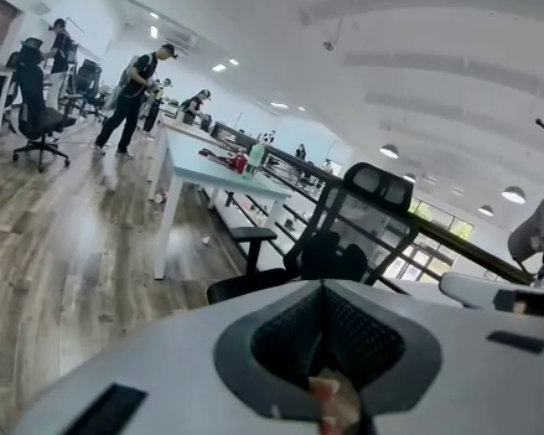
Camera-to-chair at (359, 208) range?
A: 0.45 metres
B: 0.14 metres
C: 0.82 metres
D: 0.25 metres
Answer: C
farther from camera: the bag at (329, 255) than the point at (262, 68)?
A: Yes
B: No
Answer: B
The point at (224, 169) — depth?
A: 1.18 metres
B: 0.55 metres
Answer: A
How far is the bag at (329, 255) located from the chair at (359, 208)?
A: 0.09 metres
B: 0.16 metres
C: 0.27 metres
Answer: C
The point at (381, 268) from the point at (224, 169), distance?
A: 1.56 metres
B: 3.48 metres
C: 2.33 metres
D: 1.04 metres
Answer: D
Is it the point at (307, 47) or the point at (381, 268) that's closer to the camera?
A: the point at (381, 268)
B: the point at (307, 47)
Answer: A
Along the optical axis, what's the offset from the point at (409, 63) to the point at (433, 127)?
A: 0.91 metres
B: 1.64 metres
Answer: A
